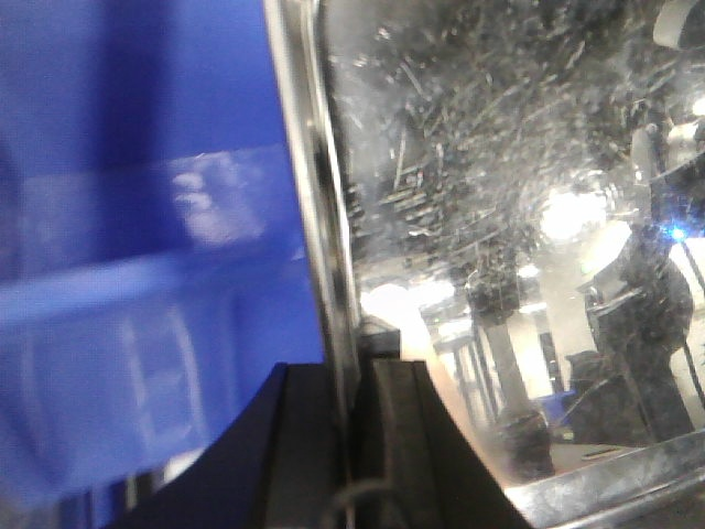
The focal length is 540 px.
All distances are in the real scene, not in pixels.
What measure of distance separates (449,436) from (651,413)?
131mm

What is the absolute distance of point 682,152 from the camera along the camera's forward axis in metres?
0.165

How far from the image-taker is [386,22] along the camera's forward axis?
0.128 meters

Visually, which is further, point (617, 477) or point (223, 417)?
point (223, 417)

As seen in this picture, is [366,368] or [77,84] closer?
[366,368]

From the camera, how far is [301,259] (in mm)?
209

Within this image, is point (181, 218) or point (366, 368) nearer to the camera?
point (366, 368)

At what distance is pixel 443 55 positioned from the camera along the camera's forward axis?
13.4 centimetres

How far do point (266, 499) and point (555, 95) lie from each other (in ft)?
0.407

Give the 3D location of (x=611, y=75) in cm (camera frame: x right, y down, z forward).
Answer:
(7.4, -4.5, 15.0)

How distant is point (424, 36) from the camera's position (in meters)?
0.131

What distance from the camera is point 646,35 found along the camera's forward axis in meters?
0.150

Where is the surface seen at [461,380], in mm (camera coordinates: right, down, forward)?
(35, 40, 157)

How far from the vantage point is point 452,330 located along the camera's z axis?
14.8 cm

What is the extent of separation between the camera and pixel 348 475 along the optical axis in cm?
8.6

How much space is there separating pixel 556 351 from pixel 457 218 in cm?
5.5

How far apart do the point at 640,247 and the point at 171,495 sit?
0.502 ft
